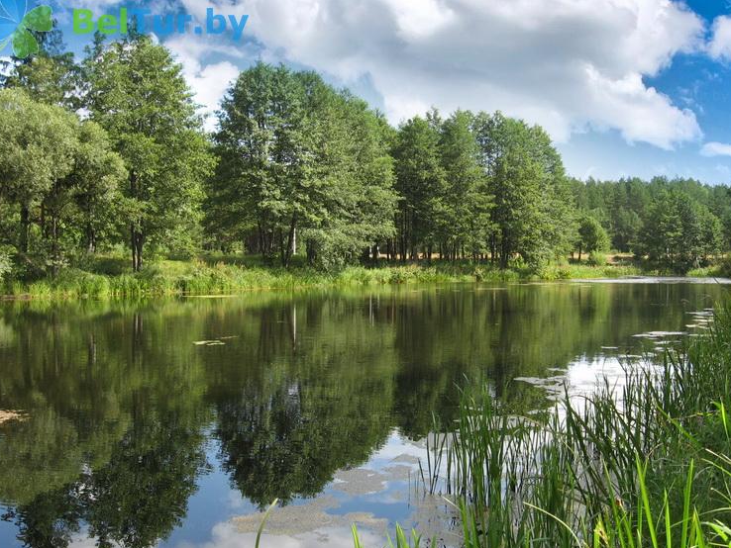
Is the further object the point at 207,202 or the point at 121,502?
the point at 207,202

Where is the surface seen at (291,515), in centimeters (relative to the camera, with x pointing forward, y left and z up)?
(617, 77, -252)

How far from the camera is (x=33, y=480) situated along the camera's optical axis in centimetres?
696

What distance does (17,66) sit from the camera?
121 feet

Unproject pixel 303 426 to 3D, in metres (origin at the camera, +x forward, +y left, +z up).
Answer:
(9.17, 0.96, -2.37)

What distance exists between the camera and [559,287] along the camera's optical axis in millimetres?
44671

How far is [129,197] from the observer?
3600cm

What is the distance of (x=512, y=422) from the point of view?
8.47m

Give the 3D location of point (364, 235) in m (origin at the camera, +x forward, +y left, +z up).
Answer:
(46.06, 0.11, 2.95)

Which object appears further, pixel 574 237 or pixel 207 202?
pixel 574 237

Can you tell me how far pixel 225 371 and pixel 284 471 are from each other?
6.30m

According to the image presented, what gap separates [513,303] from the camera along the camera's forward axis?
30045 mm

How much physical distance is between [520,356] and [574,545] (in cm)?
1080

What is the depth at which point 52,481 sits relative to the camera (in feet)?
22.7

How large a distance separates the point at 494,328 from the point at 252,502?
14.8m

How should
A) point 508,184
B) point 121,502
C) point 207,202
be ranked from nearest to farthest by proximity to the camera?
1. point 121,502
2. point 207,202
3. point 508,184

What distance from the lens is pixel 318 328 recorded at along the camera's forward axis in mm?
20183

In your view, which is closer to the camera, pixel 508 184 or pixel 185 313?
pixel 185 313

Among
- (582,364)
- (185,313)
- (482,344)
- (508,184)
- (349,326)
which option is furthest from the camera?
(508,184)

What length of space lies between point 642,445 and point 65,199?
31.9 metres

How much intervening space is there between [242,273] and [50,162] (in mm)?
13303

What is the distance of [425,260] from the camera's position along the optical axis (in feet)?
182

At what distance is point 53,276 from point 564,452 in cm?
3121
